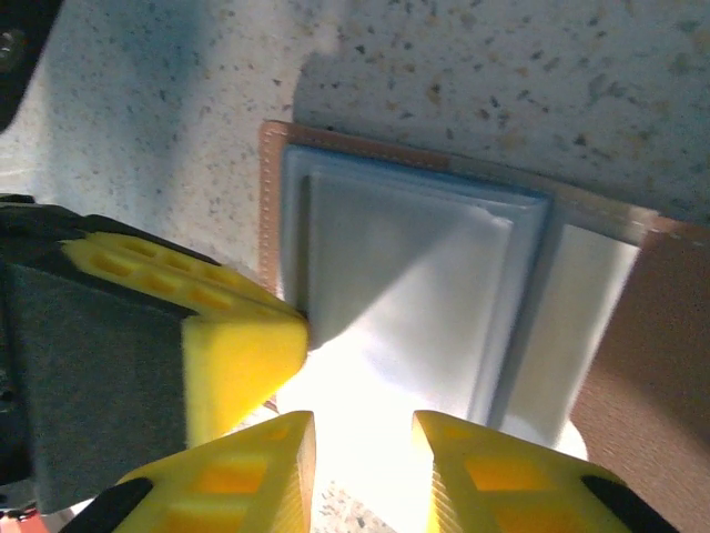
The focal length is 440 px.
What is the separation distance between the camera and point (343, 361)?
122 millimetres

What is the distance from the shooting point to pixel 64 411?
3.56 inches

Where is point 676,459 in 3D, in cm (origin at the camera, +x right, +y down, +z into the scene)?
(6.3, 3.7, 8.5)

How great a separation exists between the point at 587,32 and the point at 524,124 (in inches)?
0.72

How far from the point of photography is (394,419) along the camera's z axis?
120 mm

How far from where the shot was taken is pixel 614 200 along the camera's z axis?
8.1 centimetres

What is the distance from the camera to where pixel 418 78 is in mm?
98

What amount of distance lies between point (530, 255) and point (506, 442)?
0.114 feet

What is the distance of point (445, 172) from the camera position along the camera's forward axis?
0.327 ft

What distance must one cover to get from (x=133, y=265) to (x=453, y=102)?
84mm

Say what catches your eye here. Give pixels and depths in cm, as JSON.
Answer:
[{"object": "sleeves", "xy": [411, 300], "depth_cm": 9.9}]

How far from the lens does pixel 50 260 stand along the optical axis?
0.089 metres

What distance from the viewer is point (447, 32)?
3.60 inches

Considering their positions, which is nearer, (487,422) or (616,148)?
(616,148)

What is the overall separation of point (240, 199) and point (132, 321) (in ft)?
0.236

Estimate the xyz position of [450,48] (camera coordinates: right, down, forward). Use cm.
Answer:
(2.0, -4.7, 9.2)

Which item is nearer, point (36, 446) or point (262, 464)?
point (262, 464)

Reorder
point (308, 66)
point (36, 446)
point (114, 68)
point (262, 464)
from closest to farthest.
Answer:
point (262, 464)
point (36, 446)
point (308, 66)
point (114, 68)
